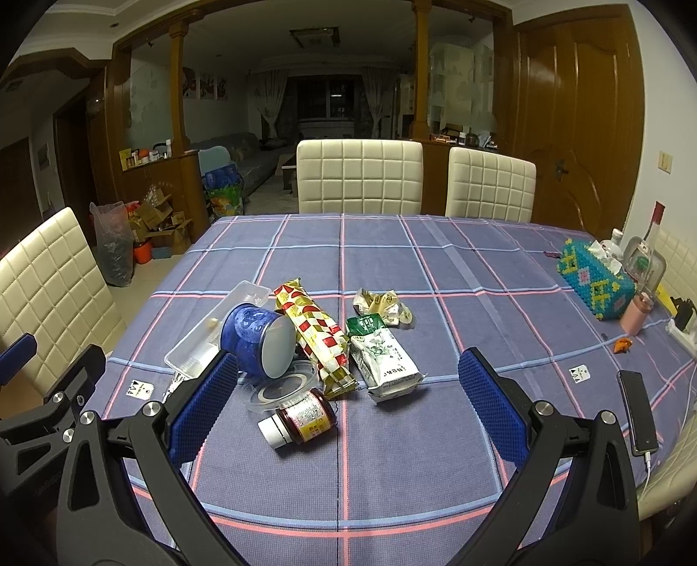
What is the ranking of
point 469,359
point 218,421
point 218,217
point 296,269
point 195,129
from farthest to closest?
point 195,129 > point 218,217 > point 296,269 > point 218,421 > point 469,359

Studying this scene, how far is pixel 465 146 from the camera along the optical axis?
1.92 metres

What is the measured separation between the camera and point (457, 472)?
0.20 m

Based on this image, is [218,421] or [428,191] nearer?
[218,421]

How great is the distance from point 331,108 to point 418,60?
4130 millimetres

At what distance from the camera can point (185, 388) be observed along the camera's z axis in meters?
0.07

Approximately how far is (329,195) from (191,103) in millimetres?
3793

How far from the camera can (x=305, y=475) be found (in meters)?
0.20

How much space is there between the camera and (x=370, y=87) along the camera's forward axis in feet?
15.06

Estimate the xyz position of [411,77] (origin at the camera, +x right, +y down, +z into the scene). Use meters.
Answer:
(1.140, -3.624, 3.723)

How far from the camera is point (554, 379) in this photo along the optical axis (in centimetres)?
27.4

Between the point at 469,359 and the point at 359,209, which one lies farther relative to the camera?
the point at 359,209

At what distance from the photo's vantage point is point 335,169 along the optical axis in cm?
77.4

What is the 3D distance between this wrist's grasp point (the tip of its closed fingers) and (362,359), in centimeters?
17.1

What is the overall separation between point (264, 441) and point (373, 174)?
76.9 centimetres

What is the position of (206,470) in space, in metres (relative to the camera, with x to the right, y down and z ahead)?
(-0.142, 0.191, 0.190)

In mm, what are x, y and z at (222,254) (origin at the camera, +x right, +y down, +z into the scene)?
(-274, -55, 543)

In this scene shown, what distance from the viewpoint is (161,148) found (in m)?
1.93

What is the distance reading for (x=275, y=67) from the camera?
4.18 meters

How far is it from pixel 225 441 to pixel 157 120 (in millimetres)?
3043

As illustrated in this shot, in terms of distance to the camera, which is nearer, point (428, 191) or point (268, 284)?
point (268, 284)

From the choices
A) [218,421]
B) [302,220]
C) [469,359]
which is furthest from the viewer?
[302,220]

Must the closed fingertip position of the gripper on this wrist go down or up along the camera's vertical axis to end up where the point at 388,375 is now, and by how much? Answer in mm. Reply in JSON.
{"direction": "down", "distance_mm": 62}

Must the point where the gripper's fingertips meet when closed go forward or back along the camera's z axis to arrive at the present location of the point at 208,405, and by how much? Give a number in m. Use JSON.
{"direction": "back", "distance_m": 0.050}

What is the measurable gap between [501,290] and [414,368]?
0.955 feet

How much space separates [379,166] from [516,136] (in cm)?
171.2

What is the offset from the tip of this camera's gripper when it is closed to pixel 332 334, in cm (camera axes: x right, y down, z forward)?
(-1.8, 2.5, 17.3)
